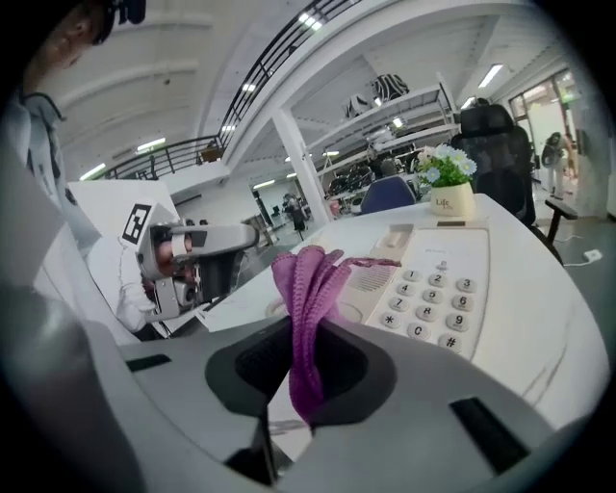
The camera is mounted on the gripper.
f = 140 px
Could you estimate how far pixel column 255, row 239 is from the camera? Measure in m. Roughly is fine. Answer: Looks like 0.17 metres.
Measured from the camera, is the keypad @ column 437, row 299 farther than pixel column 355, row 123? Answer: No
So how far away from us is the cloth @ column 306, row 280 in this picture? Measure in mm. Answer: Approximately 96 millimetres.
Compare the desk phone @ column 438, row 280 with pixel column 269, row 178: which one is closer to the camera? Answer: The desk phone @ column 438, row 280 is nearer the lens.
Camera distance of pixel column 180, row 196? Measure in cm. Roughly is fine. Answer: It's roughly 338 centimetres from the lens.
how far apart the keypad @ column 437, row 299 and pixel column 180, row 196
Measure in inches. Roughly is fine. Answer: Close to 207 inches.
